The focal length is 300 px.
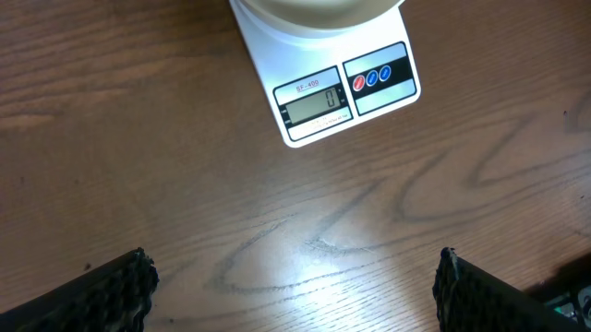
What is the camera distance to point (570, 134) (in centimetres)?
35.0

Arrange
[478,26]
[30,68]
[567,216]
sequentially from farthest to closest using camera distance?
[567,216], [478,26], [30,68]

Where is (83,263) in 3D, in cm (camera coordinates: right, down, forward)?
(-21.3, 9.6, 29.3)

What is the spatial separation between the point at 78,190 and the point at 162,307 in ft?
0.473

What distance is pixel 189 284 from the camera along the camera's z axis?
12.15 inches

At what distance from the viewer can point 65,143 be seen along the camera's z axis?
283 mm

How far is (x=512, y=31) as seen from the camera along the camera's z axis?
331mm

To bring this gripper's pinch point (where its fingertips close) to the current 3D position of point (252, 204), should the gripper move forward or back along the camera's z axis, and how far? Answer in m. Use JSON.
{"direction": "forward", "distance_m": 0.215}

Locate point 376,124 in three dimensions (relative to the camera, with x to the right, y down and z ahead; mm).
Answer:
(83, -45, 320)

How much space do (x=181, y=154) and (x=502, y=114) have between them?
354mm

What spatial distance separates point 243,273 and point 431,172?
232 mm

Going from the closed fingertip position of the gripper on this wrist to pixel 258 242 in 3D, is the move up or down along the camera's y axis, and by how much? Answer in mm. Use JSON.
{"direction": "down", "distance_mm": 46}

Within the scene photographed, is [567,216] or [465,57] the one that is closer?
[465,57]

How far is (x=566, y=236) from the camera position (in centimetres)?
36.0

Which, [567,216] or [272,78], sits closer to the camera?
[272,78]

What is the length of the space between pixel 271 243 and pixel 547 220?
32.9 cm

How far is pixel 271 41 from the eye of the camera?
28.0cm

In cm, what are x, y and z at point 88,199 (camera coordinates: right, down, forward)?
(-20.5, 3.3, 28.9)

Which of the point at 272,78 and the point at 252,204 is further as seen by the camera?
the point at 252,204

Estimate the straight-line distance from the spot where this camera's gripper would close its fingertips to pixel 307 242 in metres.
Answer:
0.231

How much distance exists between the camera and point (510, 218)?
1.145 feet

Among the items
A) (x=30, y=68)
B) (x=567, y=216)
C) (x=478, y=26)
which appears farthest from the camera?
(x=567, y=216)

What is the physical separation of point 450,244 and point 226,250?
25.0 cm

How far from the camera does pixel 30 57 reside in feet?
0.898

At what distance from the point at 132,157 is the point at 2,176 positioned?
11.8 cm

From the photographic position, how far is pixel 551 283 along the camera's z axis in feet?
1.190

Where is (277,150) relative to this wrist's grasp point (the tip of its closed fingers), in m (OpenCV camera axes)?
(-0.021, -0.049, 0.214)
